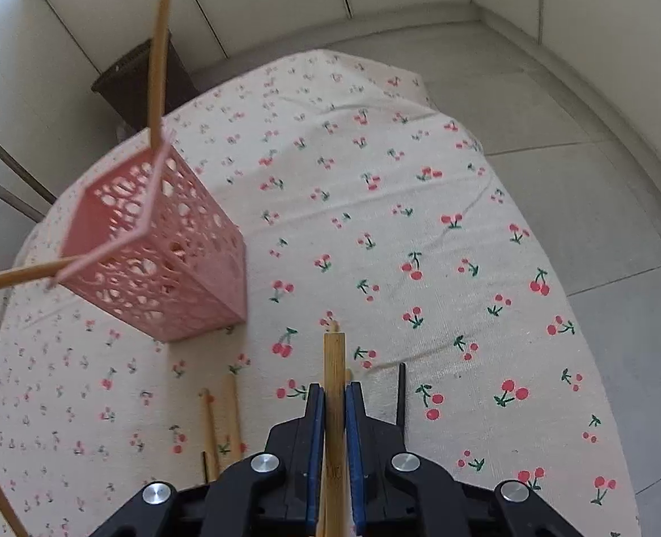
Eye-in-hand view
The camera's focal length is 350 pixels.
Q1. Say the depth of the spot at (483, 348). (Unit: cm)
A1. 16.6 centimetres

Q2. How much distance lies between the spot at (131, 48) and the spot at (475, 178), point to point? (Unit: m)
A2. 1.143 metres

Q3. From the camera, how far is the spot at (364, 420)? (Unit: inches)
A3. 3.5 inches

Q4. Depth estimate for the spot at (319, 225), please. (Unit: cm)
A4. 23.6 centimetres

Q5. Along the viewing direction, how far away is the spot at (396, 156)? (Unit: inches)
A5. 10.0 inches

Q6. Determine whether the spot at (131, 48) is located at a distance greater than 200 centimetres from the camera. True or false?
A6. false

